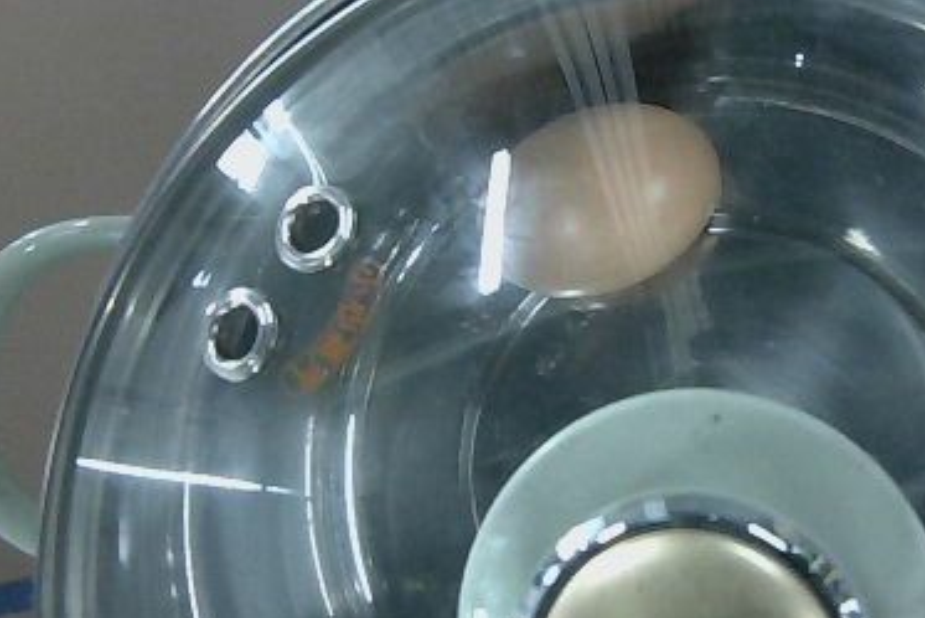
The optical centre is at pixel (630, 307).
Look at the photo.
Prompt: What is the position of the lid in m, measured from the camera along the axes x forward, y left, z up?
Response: (0.263, -0.045, 0.035)

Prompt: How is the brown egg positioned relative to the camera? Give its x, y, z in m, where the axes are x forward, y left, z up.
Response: (0.265, 0.002, 0.030)

